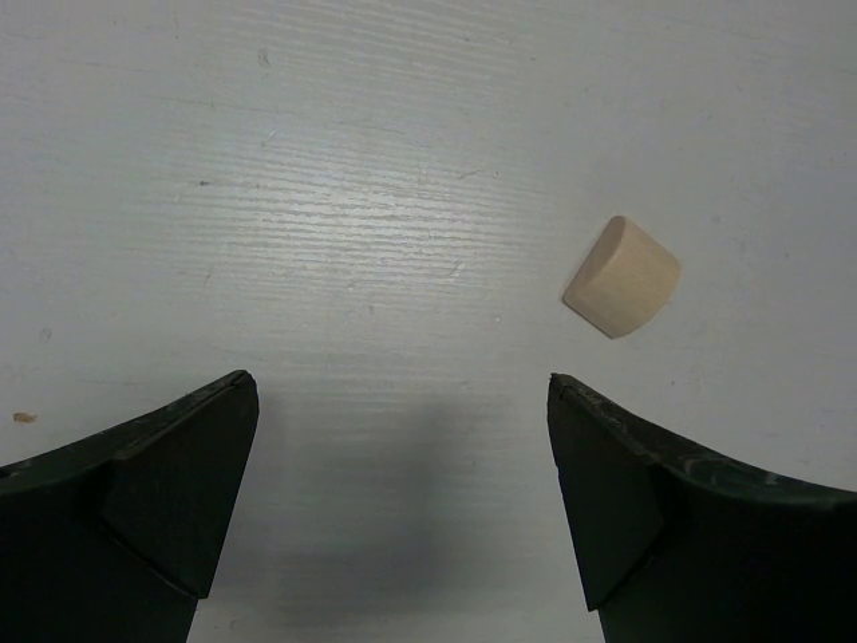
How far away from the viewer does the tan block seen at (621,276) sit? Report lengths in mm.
Around 200 mm.
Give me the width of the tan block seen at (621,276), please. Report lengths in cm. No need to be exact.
Just about 4 cm.
